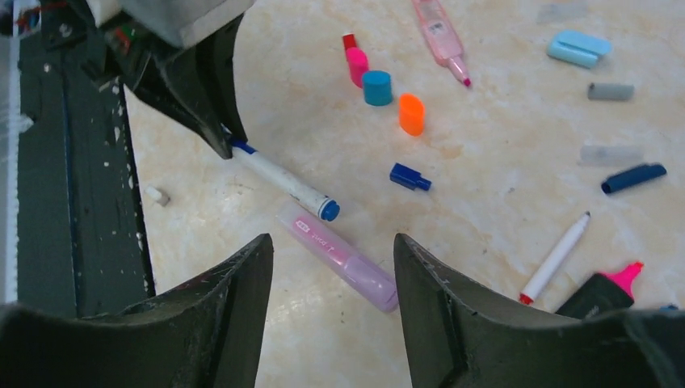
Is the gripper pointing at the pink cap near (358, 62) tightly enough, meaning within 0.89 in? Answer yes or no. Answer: no
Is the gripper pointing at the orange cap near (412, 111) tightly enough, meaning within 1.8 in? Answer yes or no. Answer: no
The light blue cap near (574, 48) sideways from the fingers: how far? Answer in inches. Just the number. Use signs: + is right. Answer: 8.1
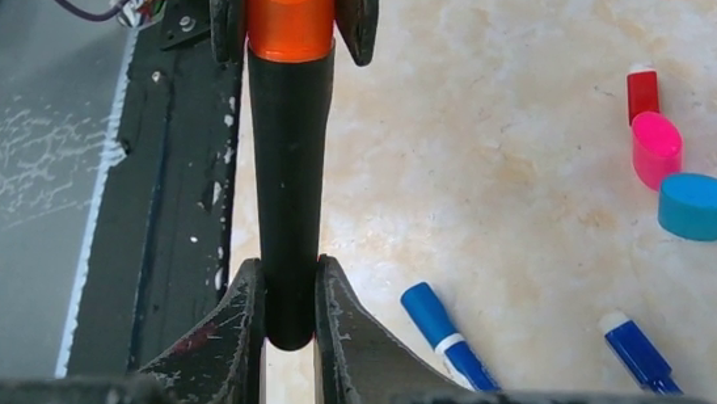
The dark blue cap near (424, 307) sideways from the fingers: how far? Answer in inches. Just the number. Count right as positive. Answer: 2.3
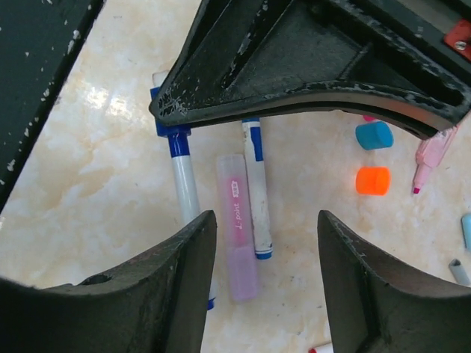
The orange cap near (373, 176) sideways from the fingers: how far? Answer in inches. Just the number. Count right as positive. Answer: 3.7
